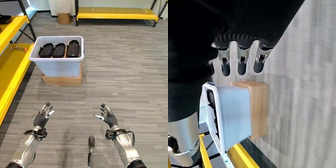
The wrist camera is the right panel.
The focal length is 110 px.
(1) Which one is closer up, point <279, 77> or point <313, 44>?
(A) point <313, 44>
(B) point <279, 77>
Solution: (A)
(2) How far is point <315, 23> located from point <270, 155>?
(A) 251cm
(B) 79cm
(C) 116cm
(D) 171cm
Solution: (B)
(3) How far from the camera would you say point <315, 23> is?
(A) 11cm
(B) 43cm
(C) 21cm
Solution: (B)
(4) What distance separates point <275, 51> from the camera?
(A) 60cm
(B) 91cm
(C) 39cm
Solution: (A)
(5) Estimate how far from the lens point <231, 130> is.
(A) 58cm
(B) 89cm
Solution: (A)
